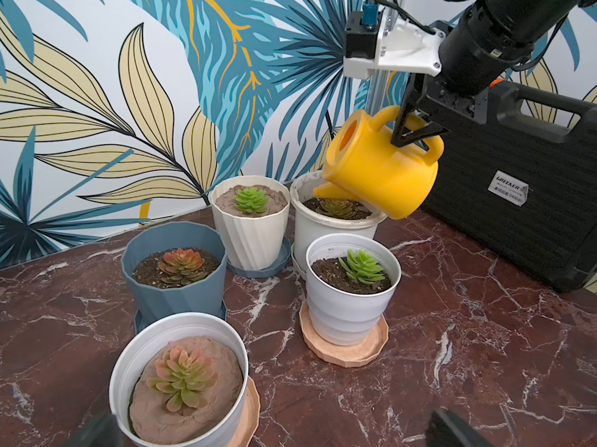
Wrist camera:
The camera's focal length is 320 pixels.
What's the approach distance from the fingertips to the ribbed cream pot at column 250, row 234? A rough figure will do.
16 in

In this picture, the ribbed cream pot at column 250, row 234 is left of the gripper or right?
left

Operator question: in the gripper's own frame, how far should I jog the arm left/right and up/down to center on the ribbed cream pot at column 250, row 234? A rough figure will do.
left 1 in, down 5 in

